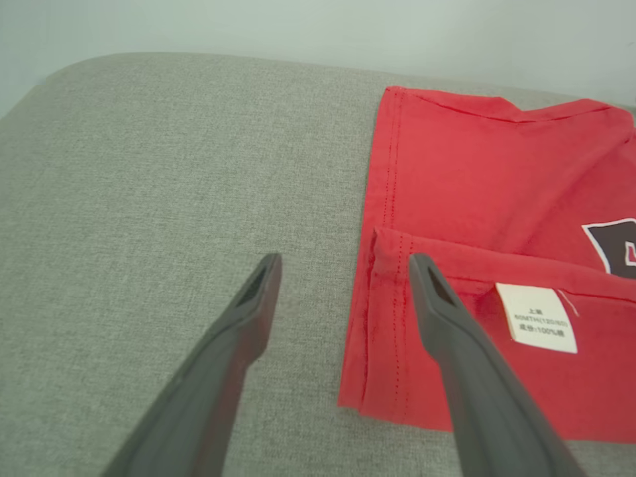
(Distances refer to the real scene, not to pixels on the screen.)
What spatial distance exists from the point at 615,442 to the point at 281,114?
0.855 feet

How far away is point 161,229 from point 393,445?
6.23 inches

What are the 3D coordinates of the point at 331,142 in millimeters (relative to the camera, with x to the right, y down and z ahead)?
(9, -66, 218)

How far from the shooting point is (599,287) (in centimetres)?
13.5

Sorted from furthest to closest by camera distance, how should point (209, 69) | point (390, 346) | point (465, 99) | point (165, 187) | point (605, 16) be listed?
1. point (605, 16)
2. point (209, 69)
3. point (465, 99)
4. point (165, 187)
5. point (390, 346)

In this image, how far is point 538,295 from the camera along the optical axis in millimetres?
131

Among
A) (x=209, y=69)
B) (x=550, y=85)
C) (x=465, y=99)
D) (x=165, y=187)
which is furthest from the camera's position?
(x=550, y=85)

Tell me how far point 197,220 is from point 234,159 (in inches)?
1.96

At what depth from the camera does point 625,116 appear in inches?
7.82

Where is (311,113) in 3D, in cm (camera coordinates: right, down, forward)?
(-0.6, -9.2, 23.6)

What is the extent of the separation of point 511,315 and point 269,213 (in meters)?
0.13

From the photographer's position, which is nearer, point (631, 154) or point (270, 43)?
point (631, 154)

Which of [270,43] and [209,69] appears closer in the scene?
[209,69]

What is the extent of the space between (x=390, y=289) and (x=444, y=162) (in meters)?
0.10

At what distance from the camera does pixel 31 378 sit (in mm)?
150

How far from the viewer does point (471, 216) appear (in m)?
0.18

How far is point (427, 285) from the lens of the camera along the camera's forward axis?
0.282 feet

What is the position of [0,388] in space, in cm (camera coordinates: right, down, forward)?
(-14.5, 6.9, 15.0)

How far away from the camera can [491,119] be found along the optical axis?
0.734 feet

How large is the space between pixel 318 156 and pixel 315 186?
0.03 meters

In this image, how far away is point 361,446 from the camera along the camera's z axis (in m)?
0.13

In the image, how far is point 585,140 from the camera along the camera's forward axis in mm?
197

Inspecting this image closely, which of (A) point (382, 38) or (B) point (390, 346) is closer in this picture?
(B) point (390, 346)
